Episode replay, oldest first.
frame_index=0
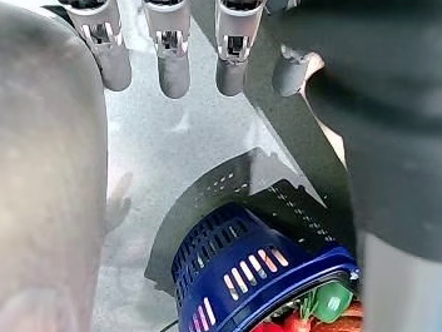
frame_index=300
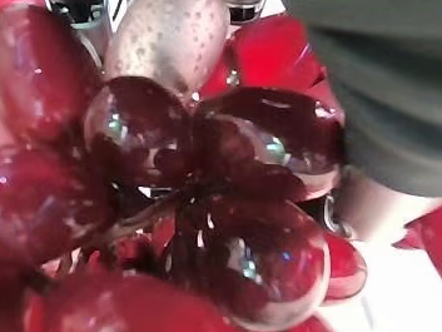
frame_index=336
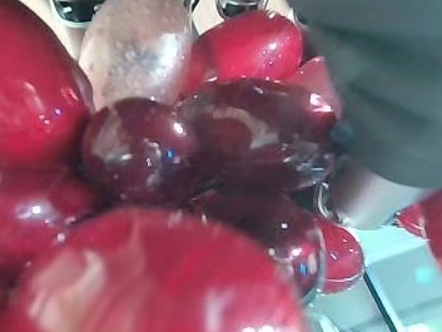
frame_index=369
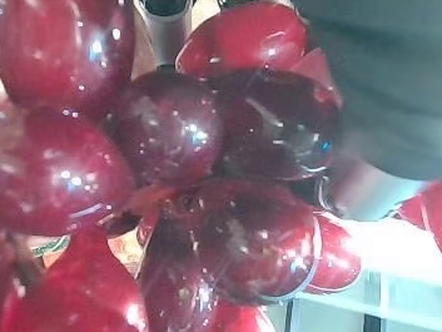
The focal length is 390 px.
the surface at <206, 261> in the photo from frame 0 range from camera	0.587 m.
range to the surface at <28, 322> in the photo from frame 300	0.076 m.
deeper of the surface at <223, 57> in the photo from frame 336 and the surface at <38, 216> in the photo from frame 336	The surface at <223, 57> in the photo from frame 336.
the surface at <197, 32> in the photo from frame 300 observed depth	0.100 m.
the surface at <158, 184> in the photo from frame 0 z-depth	0.749 m.
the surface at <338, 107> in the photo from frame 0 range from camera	0.065 m.
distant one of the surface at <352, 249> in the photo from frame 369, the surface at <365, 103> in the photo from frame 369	The surface at <352, 249> in the photo from frame 369.
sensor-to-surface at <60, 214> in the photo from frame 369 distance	0.064 m.
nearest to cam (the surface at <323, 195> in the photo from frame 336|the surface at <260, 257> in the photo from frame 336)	The surface at <260, 257> in the photo from frame 336.
